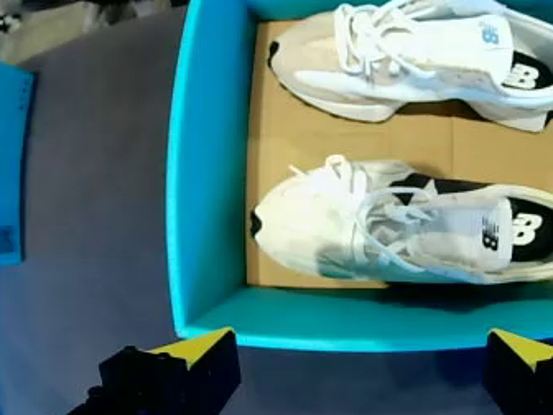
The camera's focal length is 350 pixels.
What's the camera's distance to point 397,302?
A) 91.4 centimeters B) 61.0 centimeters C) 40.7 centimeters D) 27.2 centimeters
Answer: D)
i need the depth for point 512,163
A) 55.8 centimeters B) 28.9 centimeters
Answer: B)
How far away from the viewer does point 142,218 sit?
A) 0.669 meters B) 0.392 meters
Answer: B)
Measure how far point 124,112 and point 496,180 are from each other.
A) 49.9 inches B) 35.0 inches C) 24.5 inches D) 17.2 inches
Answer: D)
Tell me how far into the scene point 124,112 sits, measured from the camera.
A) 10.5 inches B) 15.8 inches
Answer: B)
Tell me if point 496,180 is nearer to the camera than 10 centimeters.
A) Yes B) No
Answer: B)
